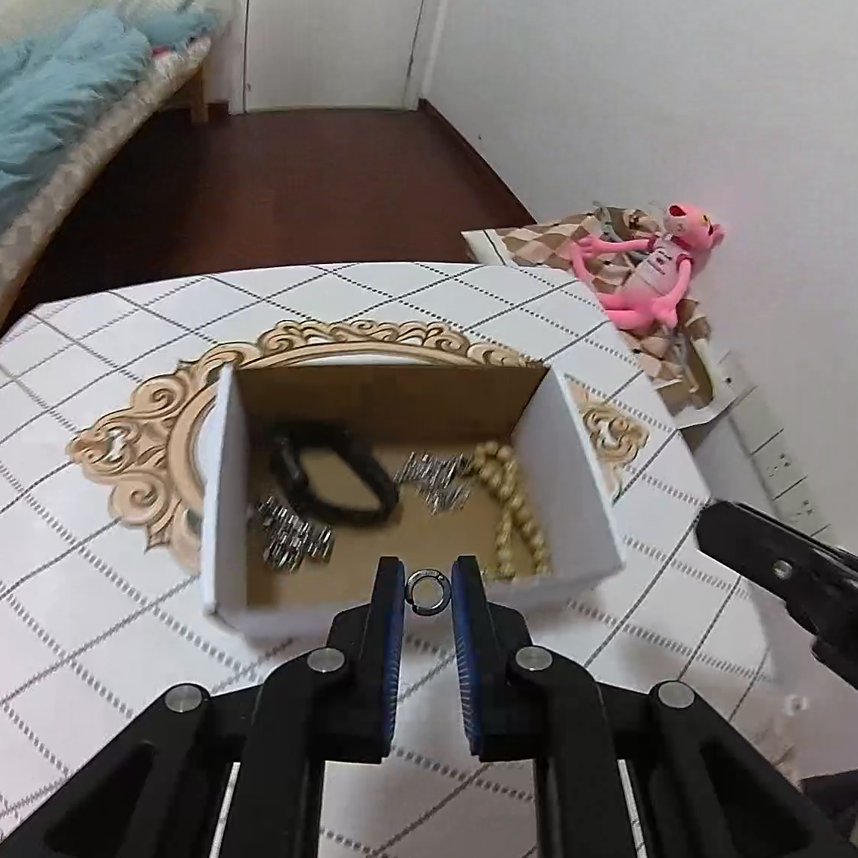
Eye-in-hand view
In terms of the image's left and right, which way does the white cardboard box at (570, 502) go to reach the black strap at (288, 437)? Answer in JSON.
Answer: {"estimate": "left"}
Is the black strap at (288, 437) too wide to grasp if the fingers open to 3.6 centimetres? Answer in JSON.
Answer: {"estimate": true}
